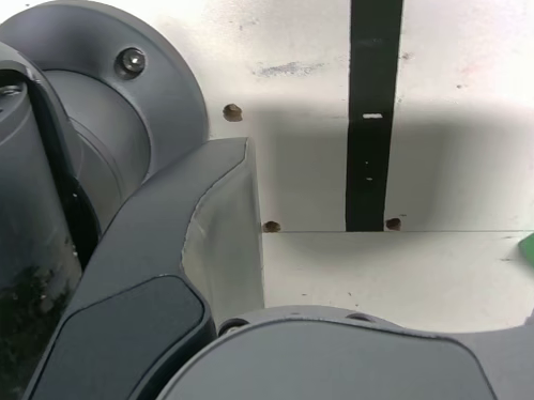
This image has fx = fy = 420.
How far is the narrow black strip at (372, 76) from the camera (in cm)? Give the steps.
Real span ≈ 2.0 cm
Edges: (349, 76), (396, 77)
Apparent span = √((396 − 349)² + (77 − 76)²) = 47 px
Distance = focal length × real span / apparent span = 420 × 2.0 / 47 = 17.9 cm
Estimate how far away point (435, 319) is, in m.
0.260
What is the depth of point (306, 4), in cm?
16.2
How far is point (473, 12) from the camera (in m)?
0.158
